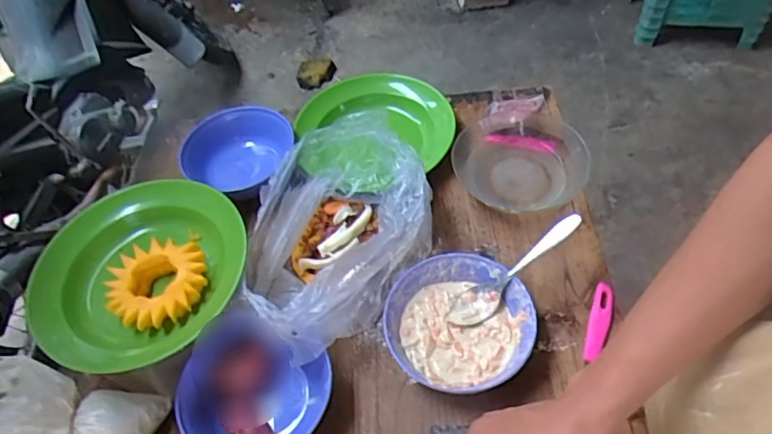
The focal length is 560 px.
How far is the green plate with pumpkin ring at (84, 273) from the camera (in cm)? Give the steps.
Opposite edges: (30, 276), (241, 276)
Real span across the line of sight ≈ 21.3 cm
Span in the image = 241 − 30 = 211 px
Depth = focal length × real span / span in the image = 560 × 21.3 / 211 = 56.5 cm
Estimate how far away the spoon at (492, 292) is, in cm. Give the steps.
Opposite edges: (447, 321), (582, 221)
Real span across the line of sight ≈ 17.1 cm
Span in the image = √((582 − 447)² + (321 − 221)²) = 168 px
Depth = focal length × real span / span in the image = 560 × 17.1 / 168 = 57.0 cm
